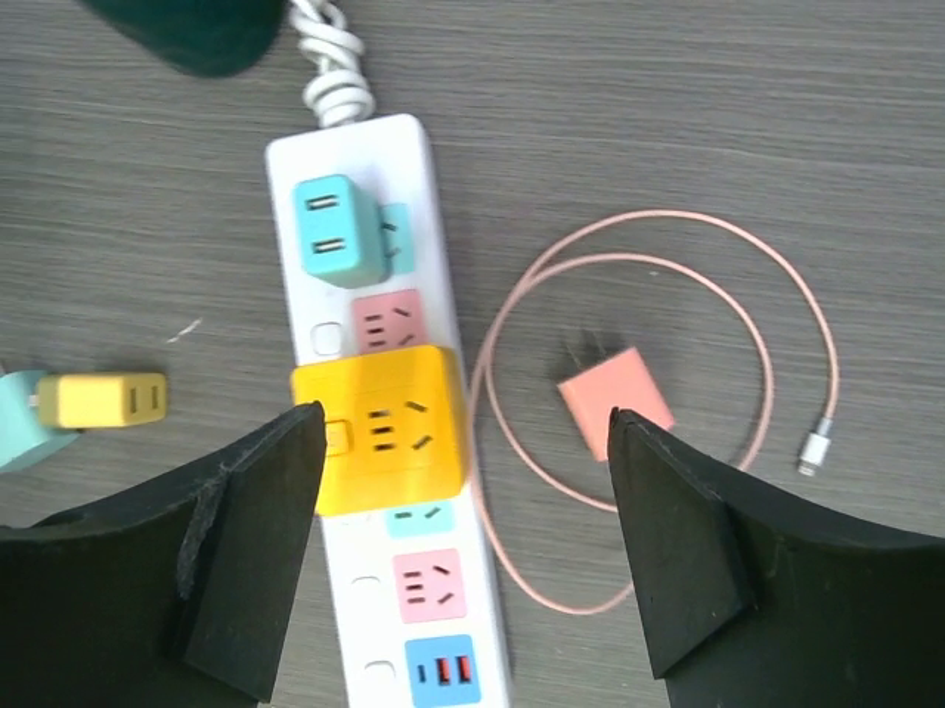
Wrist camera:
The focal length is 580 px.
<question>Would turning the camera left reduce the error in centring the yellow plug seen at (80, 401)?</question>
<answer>yes</answer>
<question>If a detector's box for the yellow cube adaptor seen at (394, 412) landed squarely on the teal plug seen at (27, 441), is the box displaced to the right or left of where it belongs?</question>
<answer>left</answer>
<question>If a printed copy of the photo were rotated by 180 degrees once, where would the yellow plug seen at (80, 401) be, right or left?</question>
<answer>right</answer>
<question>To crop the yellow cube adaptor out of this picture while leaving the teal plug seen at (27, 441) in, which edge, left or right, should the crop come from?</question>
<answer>right</answer>
